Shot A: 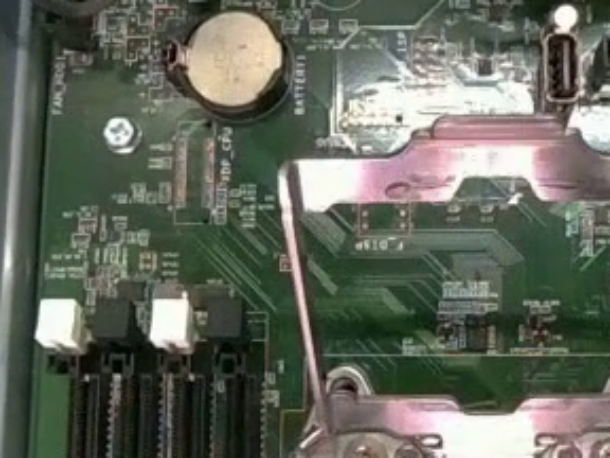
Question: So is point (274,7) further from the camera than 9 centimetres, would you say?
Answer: Yes.

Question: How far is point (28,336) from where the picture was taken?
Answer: 17.7 centimetres.

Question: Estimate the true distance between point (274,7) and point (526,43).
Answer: 5.3 centimetres.

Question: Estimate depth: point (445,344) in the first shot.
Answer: 16.3 centimetres.

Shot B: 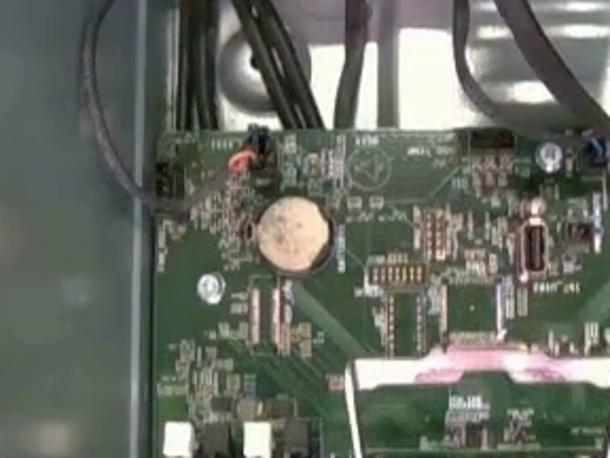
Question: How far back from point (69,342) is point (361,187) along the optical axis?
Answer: 3.8 centimetres.

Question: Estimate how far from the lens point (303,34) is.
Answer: 26.4 centimetres.

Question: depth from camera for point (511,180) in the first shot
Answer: 16.5 centimetres.

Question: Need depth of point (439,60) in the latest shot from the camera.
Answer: 25.3 centimetres.

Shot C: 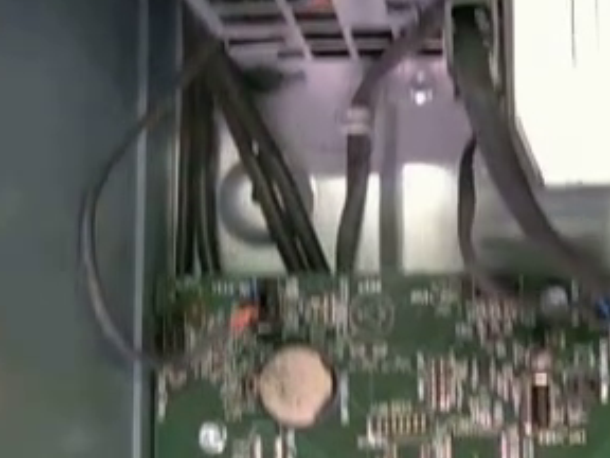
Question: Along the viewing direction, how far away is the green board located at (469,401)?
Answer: 22.4 centimetres.

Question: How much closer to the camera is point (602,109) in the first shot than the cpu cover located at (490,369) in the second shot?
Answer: 5.7 centimetres.

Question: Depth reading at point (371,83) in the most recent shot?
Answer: 24.7 centimetres.

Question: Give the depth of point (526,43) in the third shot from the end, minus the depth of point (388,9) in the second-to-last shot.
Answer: -8.6 centimetres.

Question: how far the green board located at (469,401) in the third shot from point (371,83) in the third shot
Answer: 9.5 centimetres.

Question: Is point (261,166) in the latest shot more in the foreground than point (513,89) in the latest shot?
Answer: No.

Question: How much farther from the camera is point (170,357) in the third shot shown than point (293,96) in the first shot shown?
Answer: 5.1 centimetres.

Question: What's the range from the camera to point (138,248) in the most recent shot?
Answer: 23.7 centimetres.

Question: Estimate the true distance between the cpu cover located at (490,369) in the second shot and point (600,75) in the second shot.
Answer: 9.4 centimetres.

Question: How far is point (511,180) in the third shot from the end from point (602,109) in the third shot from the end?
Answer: 2.4 centimetres.

